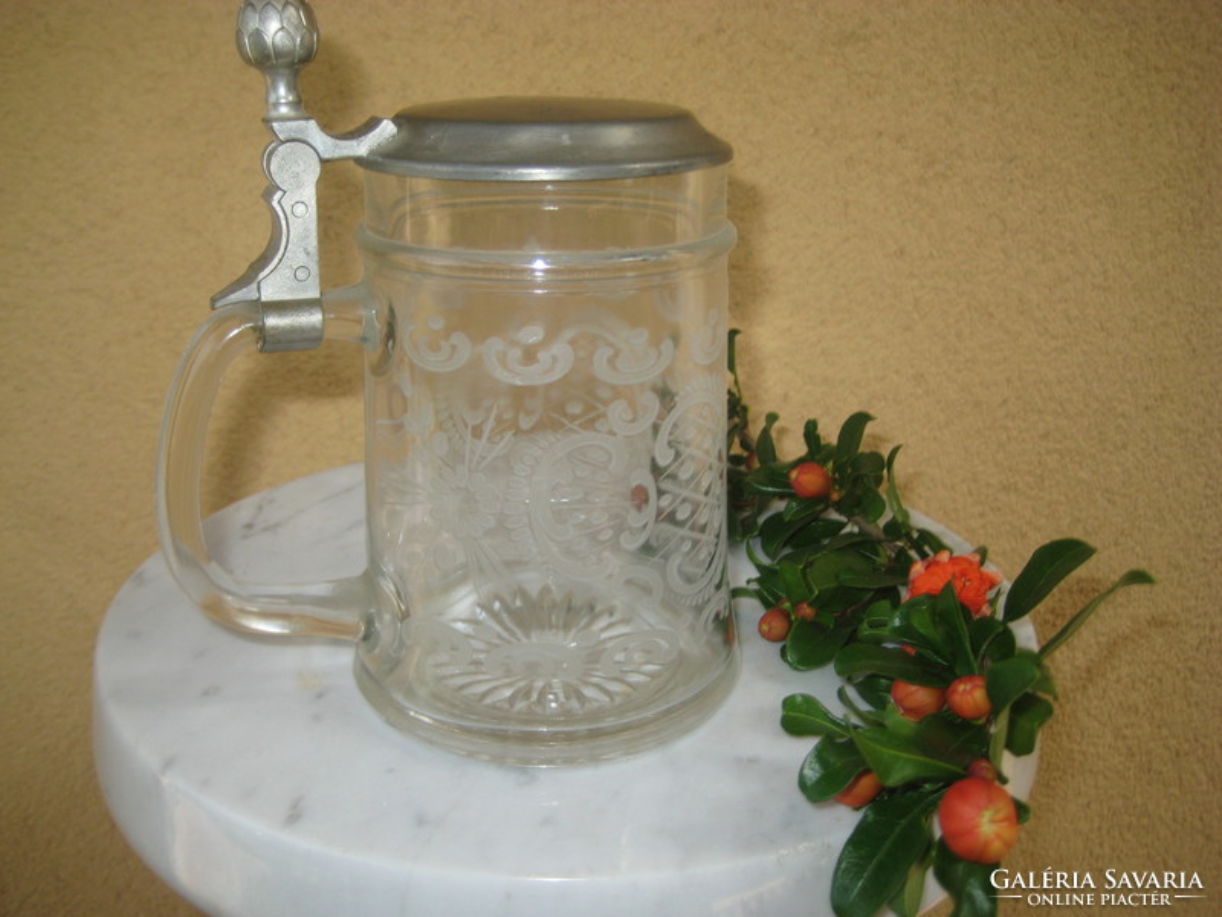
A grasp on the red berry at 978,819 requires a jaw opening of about 1.8 centimetres.
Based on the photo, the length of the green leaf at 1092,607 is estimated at 3.2 centimetres.
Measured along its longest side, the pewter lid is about 8.8 centimetres.
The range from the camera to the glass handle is 47.8 centimetres.
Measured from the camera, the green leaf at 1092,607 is 44.3 centimetres away.
